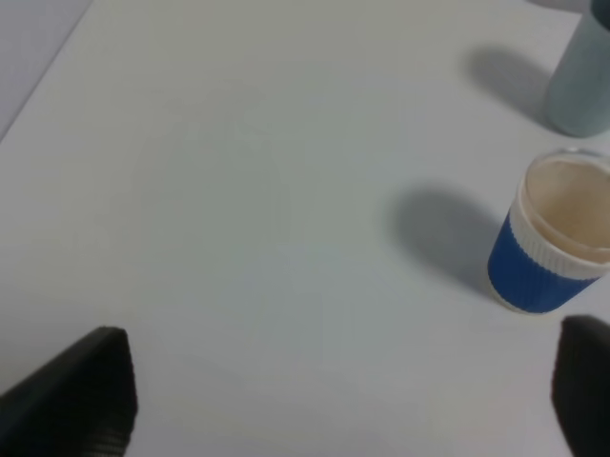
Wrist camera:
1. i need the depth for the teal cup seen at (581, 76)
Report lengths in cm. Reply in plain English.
The depth is 49.3 cm.
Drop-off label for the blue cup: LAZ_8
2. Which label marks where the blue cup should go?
The blue cup should go to LAZ_8.
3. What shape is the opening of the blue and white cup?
Round
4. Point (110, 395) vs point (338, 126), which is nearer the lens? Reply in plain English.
Closer: point (110, 395)
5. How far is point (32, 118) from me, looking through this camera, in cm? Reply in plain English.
Close to 54.8 cm.
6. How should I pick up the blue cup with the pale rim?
Grip it gently around its sides and keep it level so it doesn't tip over.
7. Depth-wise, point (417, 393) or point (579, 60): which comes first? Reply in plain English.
Point (417, 393) is closest.
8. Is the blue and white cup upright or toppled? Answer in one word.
Upright
